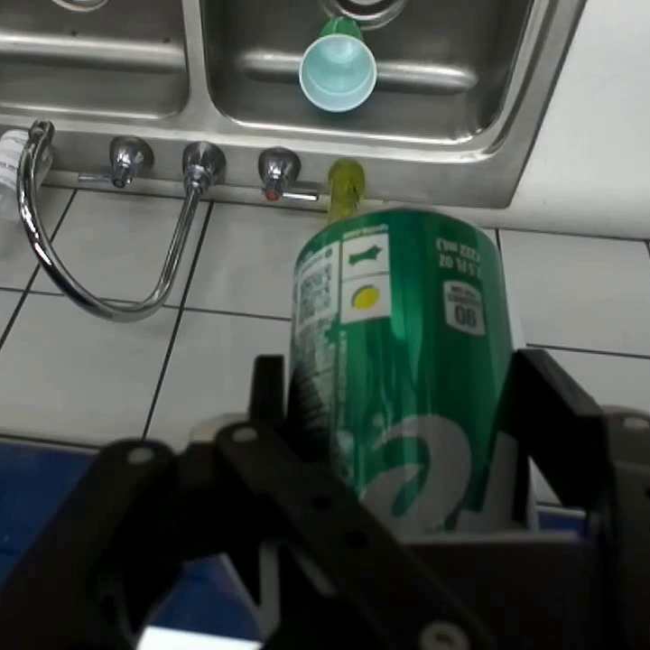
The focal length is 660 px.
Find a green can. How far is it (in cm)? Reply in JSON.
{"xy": [410, 361], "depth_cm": 14.0}
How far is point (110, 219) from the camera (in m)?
0.934
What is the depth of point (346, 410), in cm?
14.1
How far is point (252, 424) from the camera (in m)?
0.126
